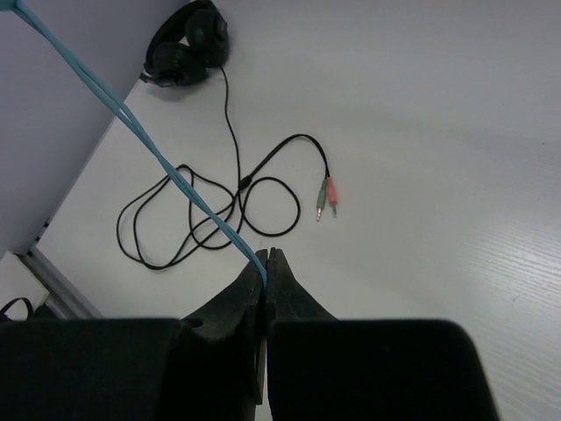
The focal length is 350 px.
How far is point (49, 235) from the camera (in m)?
0.60
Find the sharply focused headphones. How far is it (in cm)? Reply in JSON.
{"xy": [173, 63], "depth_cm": 51.7}
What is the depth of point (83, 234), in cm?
56.0
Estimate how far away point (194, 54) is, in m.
0.52
